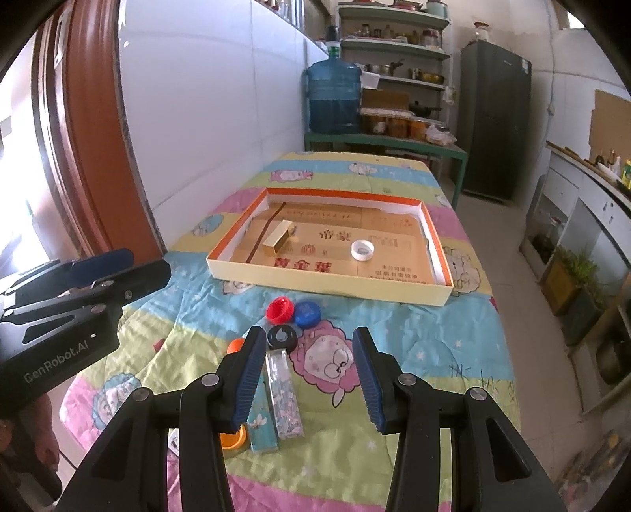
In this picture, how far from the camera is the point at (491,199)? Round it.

1.77 m.

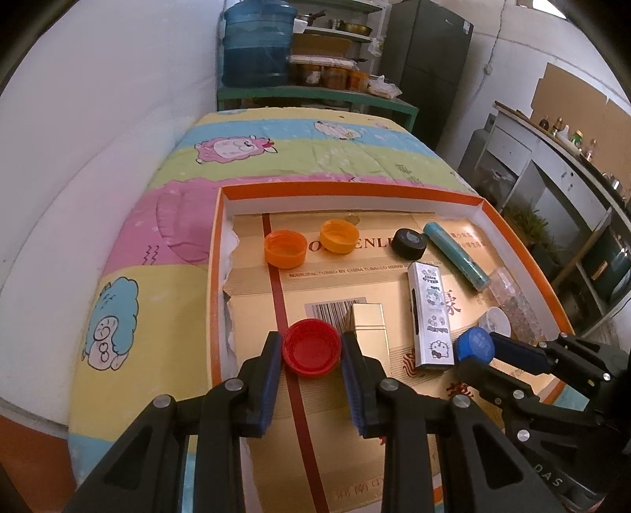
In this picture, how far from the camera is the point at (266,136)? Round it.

0.33 m.

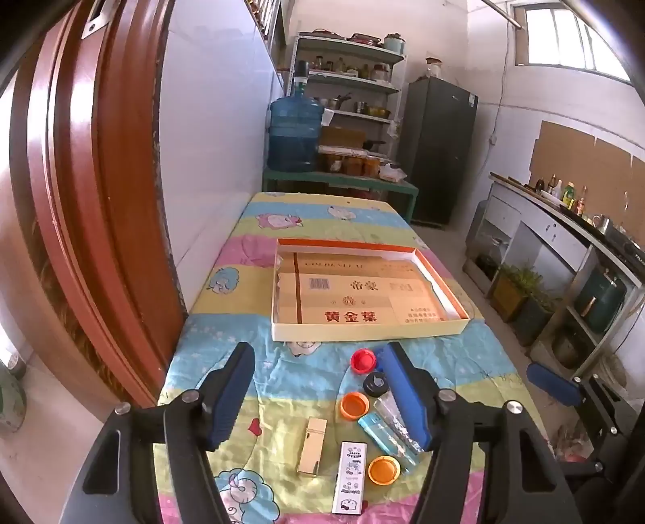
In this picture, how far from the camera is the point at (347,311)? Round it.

0.37 m.

